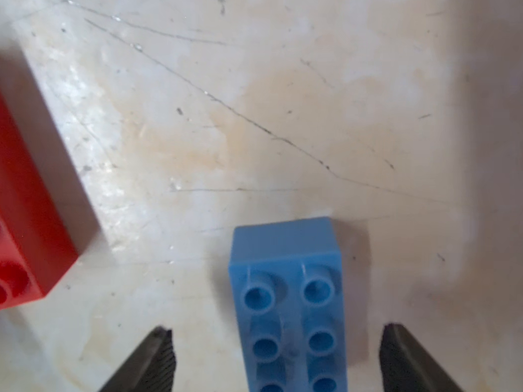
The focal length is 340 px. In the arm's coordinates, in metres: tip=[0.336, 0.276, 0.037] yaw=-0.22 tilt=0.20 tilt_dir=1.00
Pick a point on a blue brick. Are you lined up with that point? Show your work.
Blue brick: at (285, 325)
Going straight down, the gripper lands at: (275, 346)
Error right in the picture ≈ 0.003 m
Error up in the picture ≈ 0.004 m
Picture right, in the arm's axes = (cos(yaw), sin(yaw)) = (cos(-0.22), sin(-0.22)) = (0.976, -0.218)
Picture up, in the arm's axes = (-sin(yaw), cos(yaw)) = (0.218, 0.976)
Move = error right × picture right + error up × picture up = 0.003 × (0.976, -0.218) + 0.004 × (0.218, 0.976) = (0.004, 0.003) m
Target = tip + move = (0.336, 0.276) + (0.004, 0.003) = (0.340, 0.279) m
Distance to move = √(0.004² + 0.003²) = 0.005 m
Lined up (within 0.02 m)? 0.005 < 0.02, so yes
